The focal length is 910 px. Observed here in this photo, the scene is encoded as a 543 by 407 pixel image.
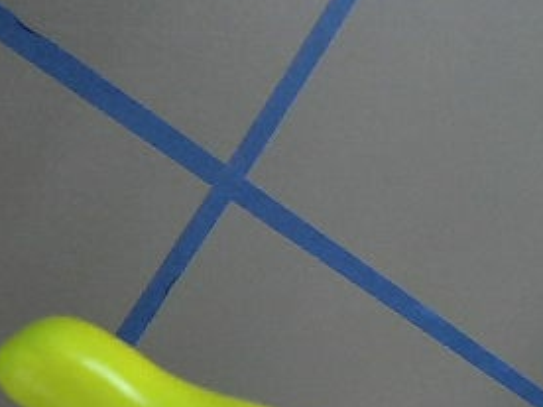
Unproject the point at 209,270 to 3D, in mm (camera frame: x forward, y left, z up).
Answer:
(362, 24, -27)

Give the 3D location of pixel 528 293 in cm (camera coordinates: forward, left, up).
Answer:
(45.3, -12.8, -4.5)

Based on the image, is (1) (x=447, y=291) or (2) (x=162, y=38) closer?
(2) (x=162, y=38)

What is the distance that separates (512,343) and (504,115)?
119 millimetres

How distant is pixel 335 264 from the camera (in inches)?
15.39

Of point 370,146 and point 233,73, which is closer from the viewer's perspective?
point 233,73

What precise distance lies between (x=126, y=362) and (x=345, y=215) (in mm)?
204

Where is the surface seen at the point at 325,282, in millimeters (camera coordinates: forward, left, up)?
(390, -23, -34)

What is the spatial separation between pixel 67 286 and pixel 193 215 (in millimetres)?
54

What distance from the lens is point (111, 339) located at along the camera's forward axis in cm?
20.0

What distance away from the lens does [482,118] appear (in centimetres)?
41.0

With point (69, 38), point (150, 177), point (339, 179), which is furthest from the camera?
point (339, 179)

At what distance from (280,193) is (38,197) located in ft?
0.319

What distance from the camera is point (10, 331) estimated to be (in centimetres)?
32.9

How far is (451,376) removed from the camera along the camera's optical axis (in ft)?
1.446

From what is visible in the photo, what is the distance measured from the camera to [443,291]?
425 millimetres

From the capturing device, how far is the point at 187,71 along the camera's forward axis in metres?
0.337

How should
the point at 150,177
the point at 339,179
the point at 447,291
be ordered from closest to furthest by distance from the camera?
1. the point at 150,177
2. the point at 339,179
3. the point at 447,291

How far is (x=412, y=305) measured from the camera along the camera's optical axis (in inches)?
16.45

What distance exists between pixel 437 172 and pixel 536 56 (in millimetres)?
73

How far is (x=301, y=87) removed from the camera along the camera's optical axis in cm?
36.2

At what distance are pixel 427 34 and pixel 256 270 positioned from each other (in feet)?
0.403

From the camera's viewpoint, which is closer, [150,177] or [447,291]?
[150,177]
